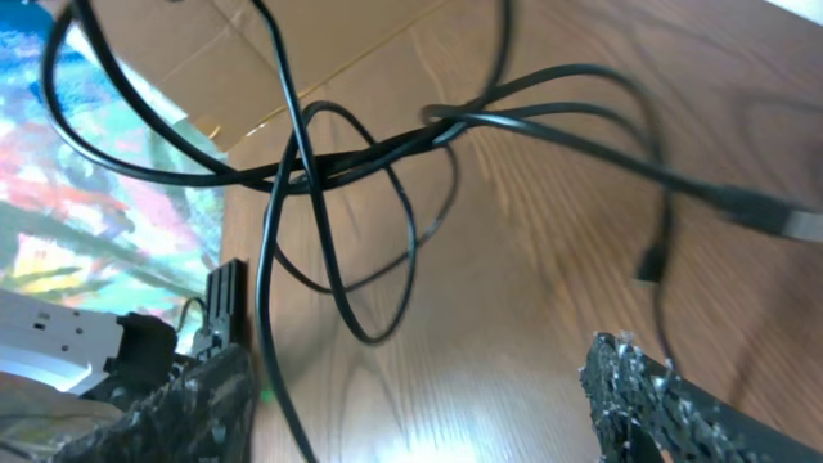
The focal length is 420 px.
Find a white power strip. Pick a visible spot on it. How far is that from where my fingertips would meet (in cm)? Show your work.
Where the fingertips would meet: at (406, 382), depth ≈ 9.5 cm
White power strip: at (53, 341), depth ≈ 36.1 cm
Ahead = object depth - fingertip depth = 36.1 - 9.5 = 26.6 cm
Right of the fingertips ≈ -31.0 cm
Down from the fingertips ≈ 6.3 cm
Total distance = √(ahead² + right² + down²) = √(26.6² + (-31.0)² + 6.3²) = 41.3 cm
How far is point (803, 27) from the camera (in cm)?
41.3
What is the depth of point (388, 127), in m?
0.66
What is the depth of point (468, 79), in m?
0.63
